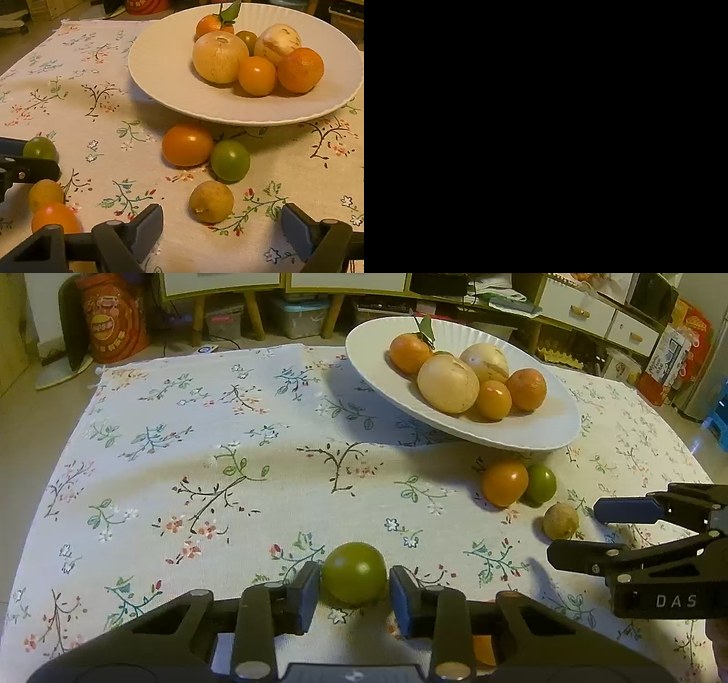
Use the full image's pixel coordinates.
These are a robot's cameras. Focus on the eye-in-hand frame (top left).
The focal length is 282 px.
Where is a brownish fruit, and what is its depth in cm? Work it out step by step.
Position in the image: (211, 202)
Edge pixels: (204, 223), (218, 182)
Size in the image = √((218 − 204)² + (223 − 182)²) = 43 px
Physical size ≈ 2.6 cm
Depth = focal length × physical size ÷ size in the image = 282 × 2.6 ÷ 43 = 17.1 cm
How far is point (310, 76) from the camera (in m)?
0.204
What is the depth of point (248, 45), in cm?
26.6
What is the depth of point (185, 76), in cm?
24.8
